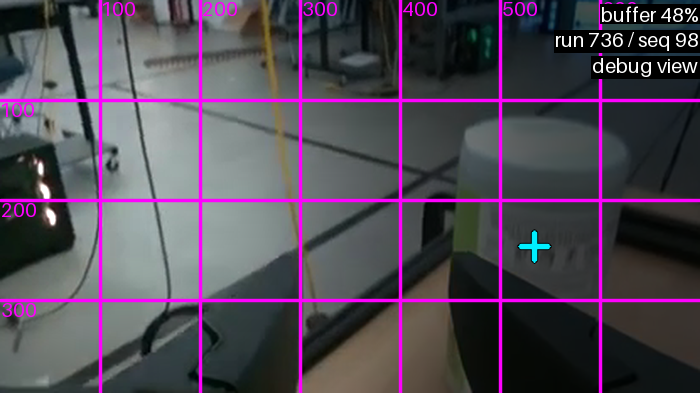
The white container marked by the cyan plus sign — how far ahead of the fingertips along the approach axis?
I'd say 20.9cm.
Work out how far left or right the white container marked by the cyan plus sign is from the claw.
Should be 12.1cm right.
